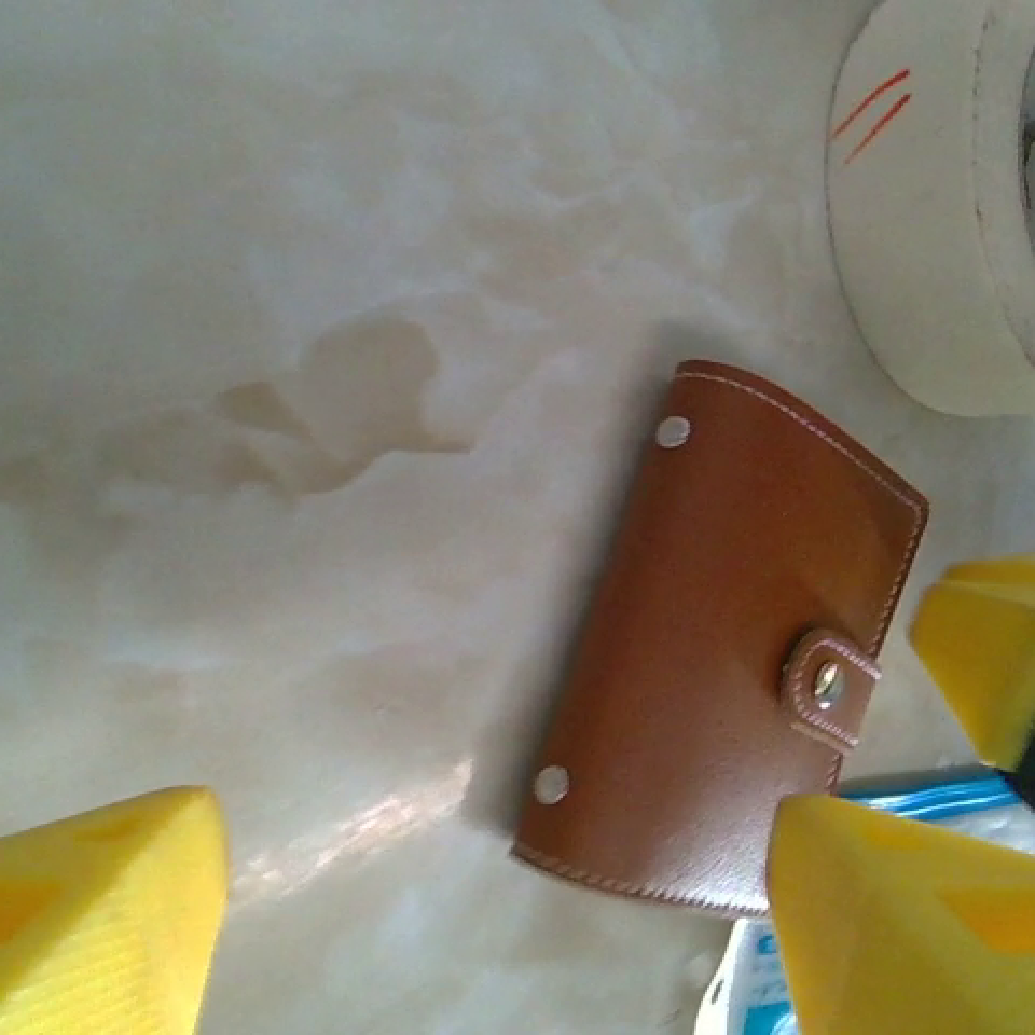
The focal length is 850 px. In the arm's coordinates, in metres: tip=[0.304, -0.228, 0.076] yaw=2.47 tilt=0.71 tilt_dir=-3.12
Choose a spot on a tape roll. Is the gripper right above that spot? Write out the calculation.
Tape roll: pixel (958, 216)
Where the gripper would land: (299, 717)
Error right in the image ≈ 0.133 m
Error up in the image ≈ 0.099 m
Image right, in the arm's axes = (cos(yaw), sin(yaw)) = (cos(2.47), sin(2.47)) = (-0.783, 0.622)
Image up, in the arm's axes = (-sin(yaw), cos(yaw)) = (-0.622, -0.783)
Move = error right × image right + error up × image up = 0.133 × (-0.783, 0.622) + 0.099 × (-0.622, -0.783) = (-0.166, 0.005) m
Target = tip + move = (0.304, -0.228) + (-0.166, 0.005) = (0.138, -0.223) m
Distance to move = √((-0.166)² + 0.005²) = 0.166 m
Lined up (within 0.02 m)? 0.166 ≥ 0.02, so no
